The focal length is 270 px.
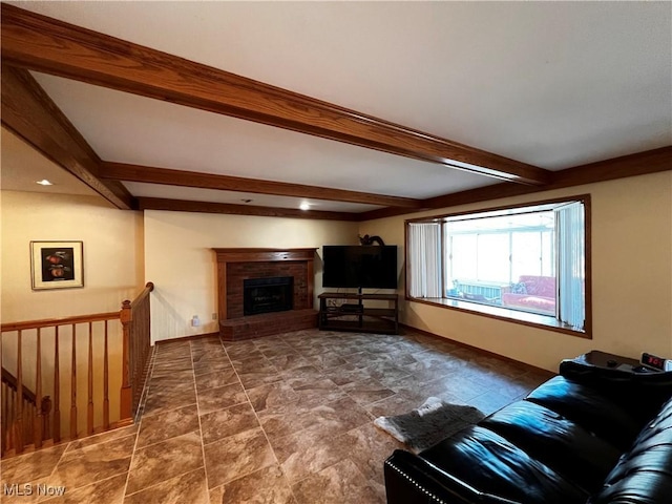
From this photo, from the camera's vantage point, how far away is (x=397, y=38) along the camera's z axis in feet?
3.67

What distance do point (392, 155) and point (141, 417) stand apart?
3.29 meters

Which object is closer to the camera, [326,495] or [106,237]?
[326,495]

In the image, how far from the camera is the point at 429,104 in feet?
5.39

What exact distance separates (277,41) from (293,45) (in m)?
0.07

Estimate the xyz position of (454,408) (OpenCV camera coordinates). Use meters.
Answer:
(1.10, 1.46, 2.55)

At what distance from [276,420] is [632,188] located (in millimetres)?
3965

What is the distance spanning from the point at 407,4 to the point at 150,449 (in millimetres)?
3046

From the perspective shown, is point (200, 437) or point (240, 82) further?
point (200, 437)

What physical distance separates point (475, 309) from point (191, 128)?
13.8ft

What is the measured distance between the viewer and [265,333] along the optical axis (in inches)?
190

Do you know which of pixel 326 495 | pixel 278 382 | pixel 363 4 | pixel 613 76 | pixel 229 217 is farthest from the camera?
pixel 229 217

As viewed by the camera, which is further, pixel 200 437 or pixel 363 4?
pixel 200 437

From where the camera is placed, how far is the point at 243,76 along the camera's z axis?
1.39 meters

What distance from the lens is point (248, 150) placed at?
239 centimetres

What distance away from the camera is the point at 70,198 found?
400 cm

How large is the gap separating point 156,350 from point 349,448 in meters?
3.53

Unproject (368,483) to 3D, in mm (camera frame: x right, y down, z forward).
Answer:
(203, 1469, 1741)

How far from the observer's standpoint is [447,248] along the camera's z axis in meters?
4.96

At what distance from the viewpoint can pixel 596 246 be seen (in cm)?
289

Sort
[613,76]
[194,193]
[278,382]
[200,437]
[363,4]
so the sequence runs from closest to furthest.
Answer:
[363,4]
[613,76]
[200,437]
[278,382]
[194,193]

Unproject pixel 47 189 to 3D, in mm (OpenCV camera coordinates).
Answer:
(-3869, -839, 3684)

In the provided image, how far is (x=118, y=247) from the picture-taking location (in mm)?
4344
